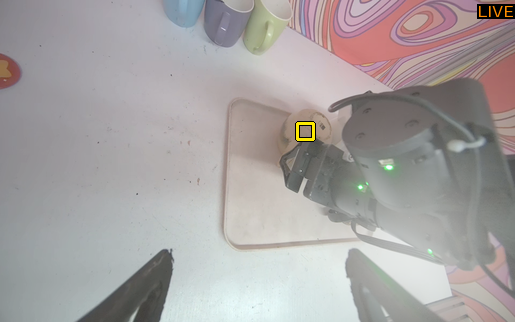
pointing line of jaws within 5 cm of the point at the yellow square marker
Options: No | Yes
No
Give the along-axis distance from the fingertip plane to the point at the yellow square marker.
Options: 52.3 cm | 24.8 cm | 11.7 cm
24.8 cm
